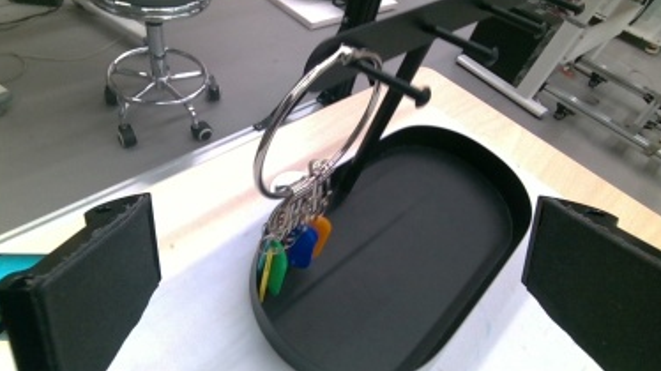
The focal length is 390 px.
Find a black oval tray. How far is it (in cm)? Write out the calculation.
Position in the image: (366, 313)
Opposite edges: (340, 204), (457, 327)
Span in the image = √((457 − 340)² + (327 − 204)²) = 170 px
Actual span ≈ 13.6 cm
Depth = focal length × actual span ÷ span in the image = 390 × 13.6 ÷ 170 = 31.2 cm
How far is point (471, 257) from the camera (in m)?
0.340
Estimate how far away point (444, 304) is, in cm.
30.4
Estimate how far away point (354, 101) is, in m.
0.485
